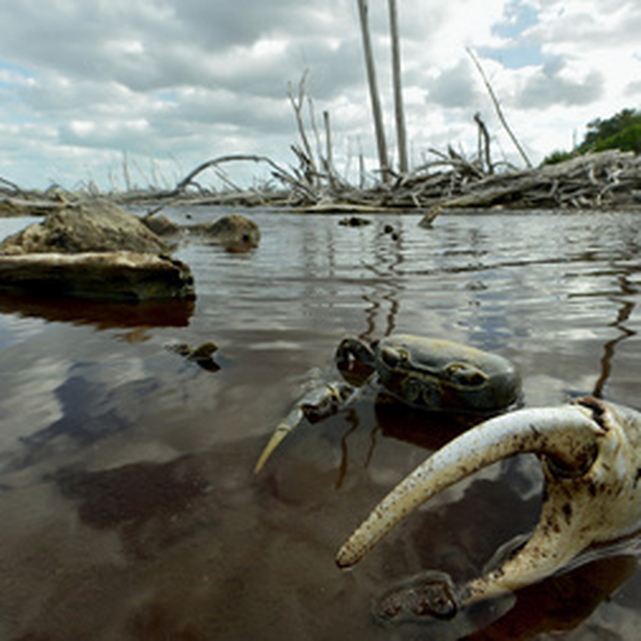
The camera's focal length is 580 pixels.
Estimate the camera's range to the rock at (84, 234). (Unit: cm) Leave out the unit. 70.3
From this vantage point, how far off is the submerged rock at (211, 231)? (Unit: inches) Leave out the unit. 43.1
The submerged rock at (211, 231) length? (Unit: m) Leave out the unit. 0.201
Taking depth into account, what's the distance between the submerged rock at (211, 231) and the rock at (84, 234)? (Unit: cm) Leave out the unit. 40.1
